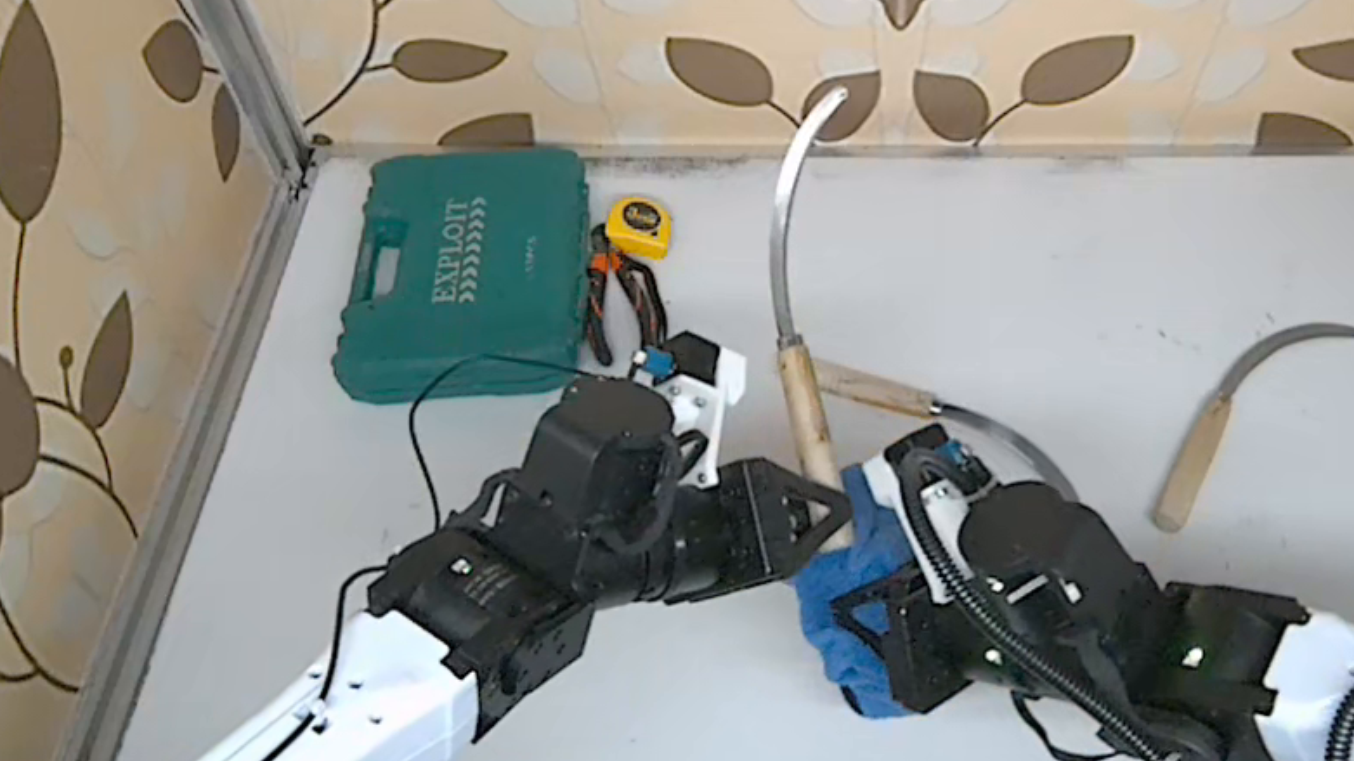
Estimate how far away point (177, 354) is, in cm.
107.6
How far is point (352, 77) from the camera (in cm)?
120.8
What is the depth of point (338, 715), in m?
0.509
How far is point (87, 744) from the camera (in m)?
0.924
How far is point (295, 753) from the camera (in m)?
0.491
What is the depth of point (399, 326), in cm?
105.6
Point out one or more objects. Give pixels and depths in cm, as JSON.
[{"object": "yellow tape measure", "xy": [638, 224], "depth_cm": 115.1}]
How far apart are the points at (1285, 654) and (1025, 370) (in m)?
0.503
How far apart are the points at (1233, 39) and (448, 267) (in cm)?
72.7
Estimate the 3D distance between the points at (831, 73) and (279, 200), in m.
0.563
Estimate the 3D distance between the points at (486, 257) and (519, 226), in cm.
4.7
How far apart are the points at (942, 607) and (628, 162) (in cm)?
65.8
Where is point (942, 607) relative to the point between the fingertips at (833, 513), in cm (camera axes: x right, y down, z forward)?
5.9, 3.8, -7.4
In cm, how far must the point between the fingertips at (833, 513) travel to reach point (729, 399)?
10.2
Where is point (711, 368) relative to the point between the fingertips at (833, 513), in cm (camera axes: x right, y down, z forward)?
-7.1, -9.1, -3.7
